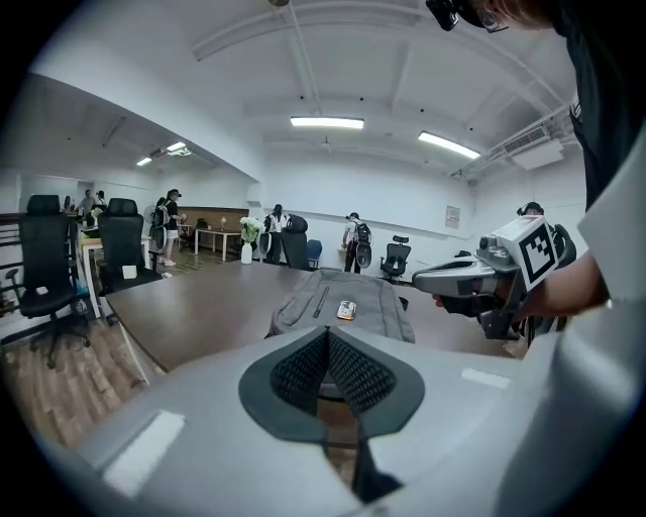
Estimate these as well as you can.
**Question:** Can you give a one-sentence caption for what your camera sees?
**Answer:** A gripper faces a table in a white-walled room with office chairs and several people in the background.

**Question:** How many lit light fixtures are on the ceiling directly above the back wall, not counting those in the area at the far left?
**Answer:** There are two lit fixtures there.

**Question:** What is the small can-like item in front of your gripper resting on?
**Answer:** A grey backpack

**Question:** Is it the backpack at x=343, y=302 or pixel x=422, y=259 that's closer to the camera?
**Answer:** Going with the backpack at x=343, y=302.

